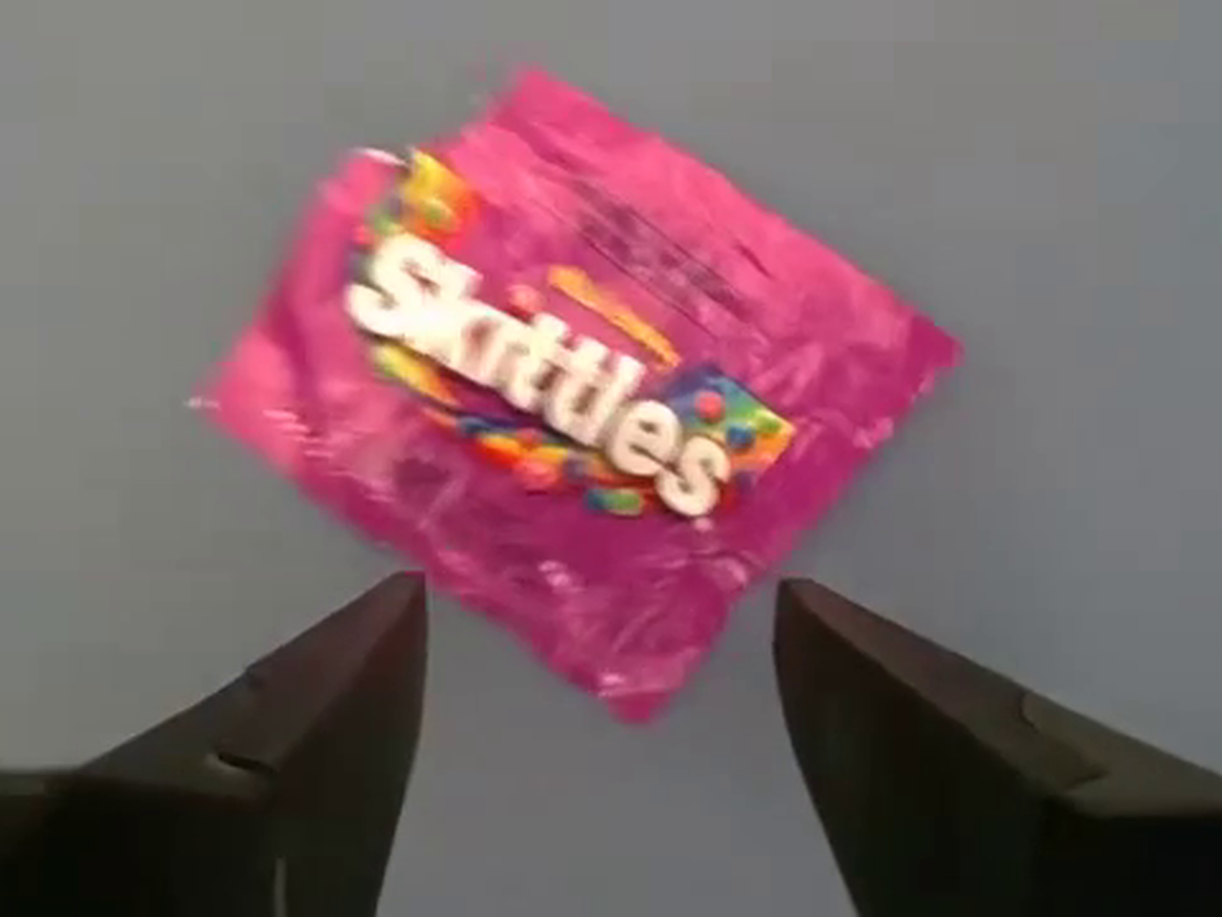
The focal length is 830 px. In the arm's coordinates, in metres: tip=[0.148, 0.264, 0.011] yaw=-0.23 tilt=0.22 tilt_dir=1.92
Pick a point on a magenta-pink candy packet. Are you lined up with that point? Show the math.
Magenta-pink candy packet: pixel (568, 370)
Where the gripper would land: (617, 559)
Error right in the picture ≈ -0.008 m
Error up in the picture ≈ 0.029 m
Picture right, in the arm's axes = (cos(yaw), sin(yaw)) = (cos(-0.23), sin(-0.23)) = (0.974, -0.228)
Picture up, in the arm's axes = (-sin(yaw), cos(yaw)) = (0.228, 0.974)
Move = error right × picture right + error up × picture up = -0.008 × (0.974, -0.228) + 0.029 × (0.228, 0.974) = (-0.001, 0.030) m
Goal = tip + move = (0.148, 0.264) + (-0.001, 0.030) = (0.147, 0.294) m
Distance to move = √((-0.001)² + 0.030²) = 0.030 m
Lined up (within 0.02 m)? 0.030 ≥ 0.02, so no
